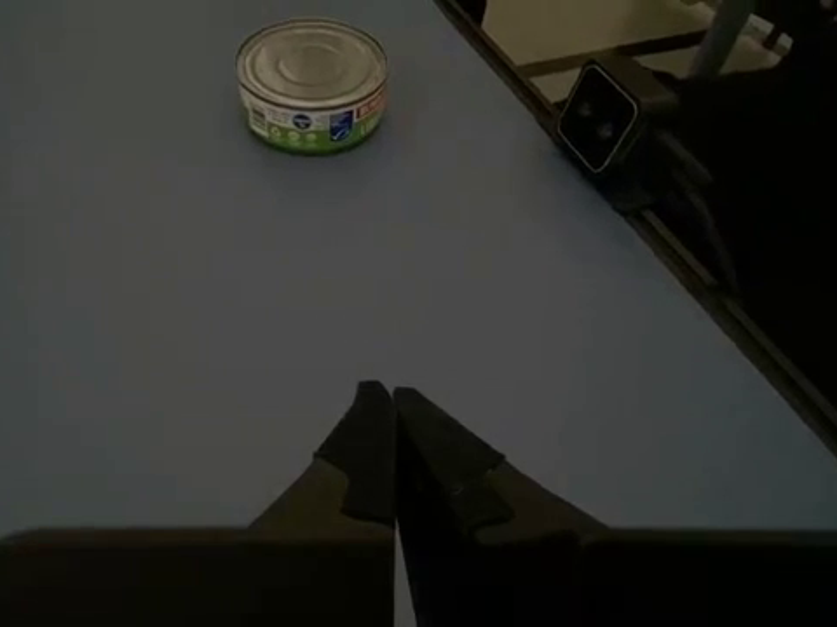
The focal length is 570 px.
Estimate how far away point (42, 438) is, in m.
0.224
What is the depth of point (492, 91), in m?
0.356
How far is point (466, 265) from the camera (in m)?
0.280
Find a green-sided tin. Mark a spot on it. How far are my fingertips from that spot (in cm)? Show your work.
Where the fingertips would meet: pixel (401, 417), depth ≈ 11.0 cm
Green-sided tin: pixel (313, 63), depth ≈ 31.1 cm
Forward = object depth - fingertip depth = 31.1 - 11.0 = 20.1 cm
Right of the fingertips ≈ -3.0 cm
Down from the fingertips ≈ -16.0 cm
Straight-line distance = √(forward² + right² + down²) = √(20.1² + (-3.0)² + (-16.0)²) = 25.9 cm
